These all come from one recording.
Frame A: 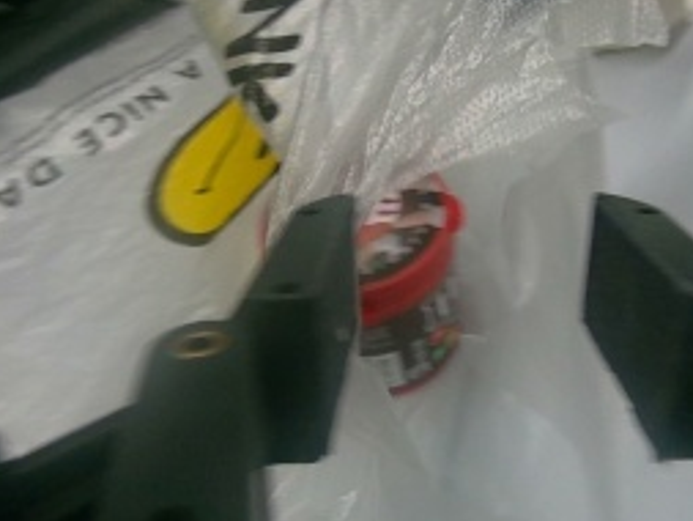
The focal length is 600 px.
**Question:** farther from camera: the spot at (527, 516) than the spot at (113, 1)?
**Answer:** Nope.

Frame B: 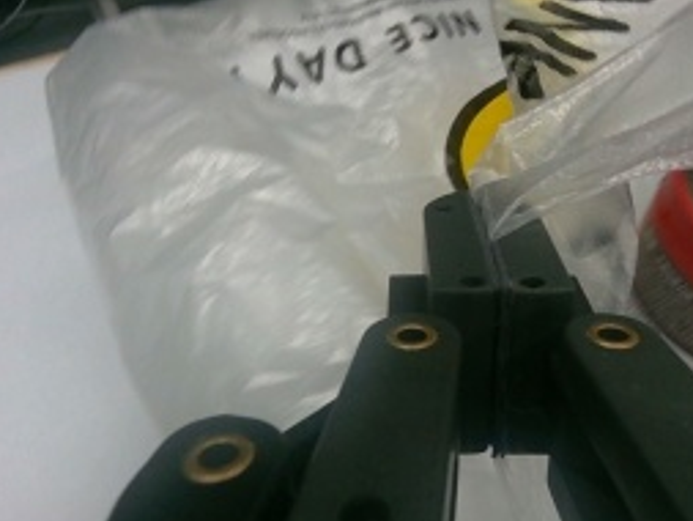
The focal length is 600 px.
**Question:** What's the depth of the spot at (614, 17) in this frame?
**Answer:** Close to 5.3 in.

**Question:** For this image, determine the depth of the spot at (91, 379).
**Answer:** 8.0 in, roughly.

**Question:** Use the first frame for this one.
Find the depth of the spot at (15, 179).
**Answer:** Roughly 10.4 in from the viewpoint.

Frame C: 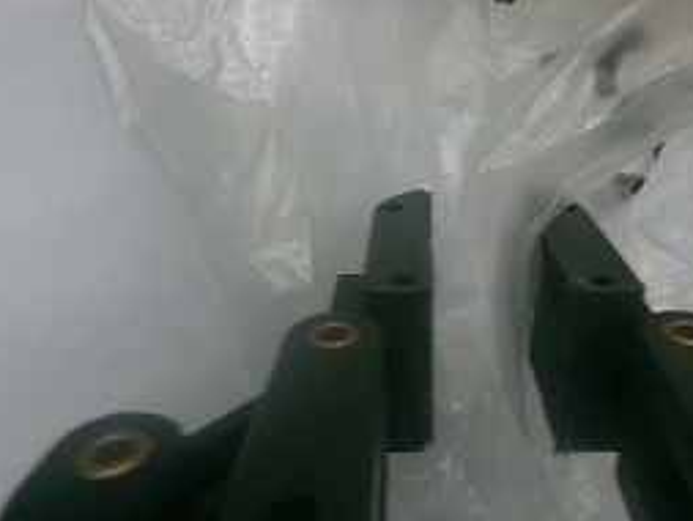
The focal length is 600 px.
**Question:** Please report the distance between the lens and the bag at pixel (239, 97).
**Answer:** The bag at pixel (239, 97) sits about 5.6 in away.

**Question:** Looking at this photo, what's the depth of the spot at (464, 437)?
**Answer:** I'd estimate 4.1 in.

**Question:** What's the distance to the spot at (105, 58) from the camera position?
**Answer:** Around 5.7 in.

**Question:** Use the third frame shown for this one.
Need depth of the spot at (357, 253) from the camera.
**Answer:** The depth is 4.8 in.

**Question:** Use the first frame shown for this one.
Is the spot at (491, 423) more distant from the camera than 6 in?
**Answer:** Yep.

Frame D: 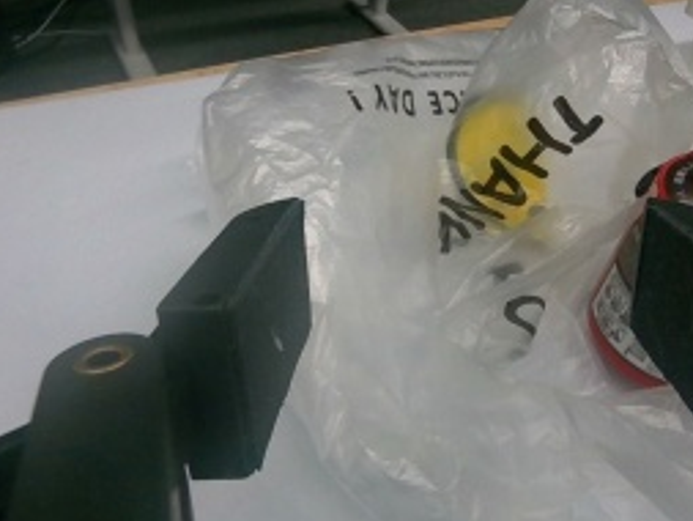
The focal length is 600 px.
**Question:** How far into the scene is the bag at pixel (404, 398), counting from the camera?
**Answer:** I'd say 8.1 in.

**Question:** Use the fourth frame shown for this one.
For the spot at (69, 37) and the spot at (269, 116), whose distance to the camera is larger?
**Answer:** The spot at (69, 37) is further.

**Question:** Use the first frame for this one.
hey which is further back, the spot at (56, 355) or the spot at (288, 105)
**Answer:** The spot at (56, 355), by depth.

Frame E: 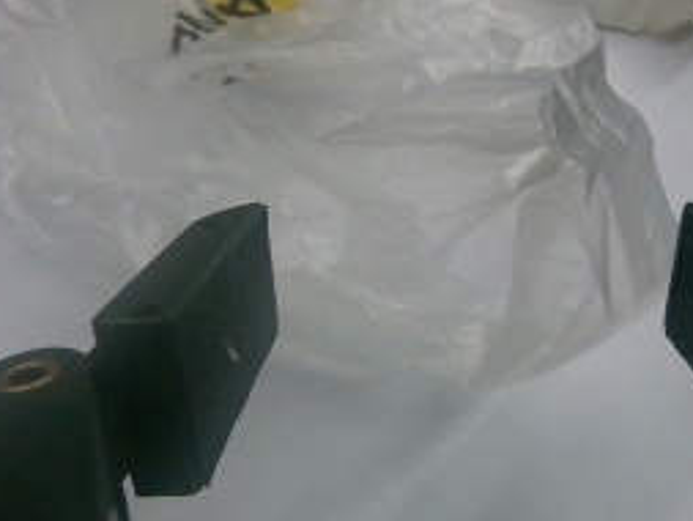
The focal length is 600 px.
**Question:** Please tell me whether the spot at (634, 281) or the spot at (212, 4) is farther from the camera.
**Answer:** It would be the spot at (212, 4).

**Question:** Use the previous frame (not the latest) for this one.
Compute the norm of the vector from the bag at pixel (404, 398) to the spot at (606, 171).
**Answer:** Around 5.5 in, point to point.

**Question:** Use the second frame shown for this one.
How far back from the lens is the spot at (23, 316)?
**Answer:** Looks like 8.7 in.

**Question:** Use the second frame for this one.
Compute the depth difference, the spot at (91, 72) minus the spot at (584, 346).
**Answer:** Close to 4.7 in.

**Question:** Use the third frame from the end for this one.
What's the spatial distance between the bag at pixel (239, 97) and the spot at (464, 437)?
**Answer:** 3.6 in

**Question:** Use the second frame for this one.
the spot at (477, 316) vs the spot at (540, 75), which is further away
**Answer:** The spot at (540, 75) sits farther back.

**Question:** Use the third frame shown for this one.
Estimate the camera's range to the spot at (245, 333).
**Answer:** About 4.3 in from the camera.

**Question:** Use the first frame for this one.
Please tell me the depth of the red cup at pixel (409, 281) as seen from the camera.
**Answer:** Approximately 7.2 in.

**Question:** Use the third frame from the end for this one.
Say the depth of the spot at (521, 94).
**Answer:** Around 5.2 in.

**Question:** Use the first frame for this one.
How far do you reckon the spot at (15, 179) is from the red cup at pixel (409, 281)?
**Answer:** Roughly 7.0 in.

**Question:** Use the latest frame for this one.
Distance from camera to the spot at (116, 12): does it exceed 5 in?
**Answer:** Yep.

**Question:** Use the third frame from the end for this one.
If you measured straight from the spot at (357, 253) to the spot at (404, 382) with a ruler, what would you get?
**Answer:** Just about 1.7 in.

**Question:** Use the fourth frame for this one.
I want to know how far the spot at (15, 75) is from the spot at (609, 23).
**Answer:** I get 66.3 in.

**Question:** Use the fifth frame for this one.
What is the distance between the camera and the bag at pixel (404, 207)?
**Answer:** The depth is 9.5 in.

